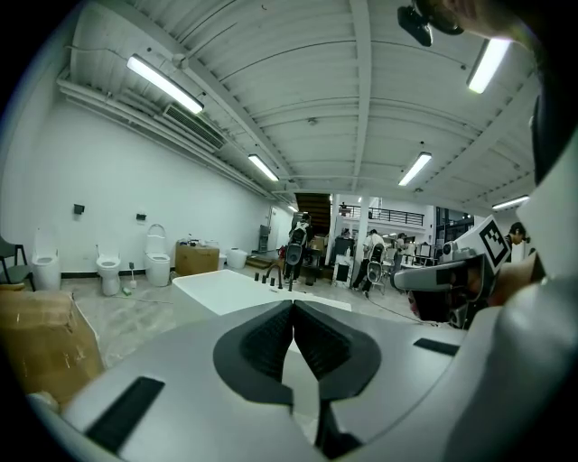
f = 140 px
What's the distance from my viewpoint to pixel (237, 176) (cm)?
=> 340.5 cm.
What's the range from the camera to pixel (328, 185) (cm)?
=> 408.9 cm.
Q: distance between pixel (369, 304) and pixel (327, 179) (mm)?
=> 3338 mm.
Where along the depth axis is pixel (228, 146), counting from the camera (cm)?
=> 265.1 cm.
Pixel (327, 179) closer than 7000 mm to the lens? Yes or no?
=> Yes.
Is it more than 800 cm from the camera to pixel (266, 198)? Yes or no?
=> No.
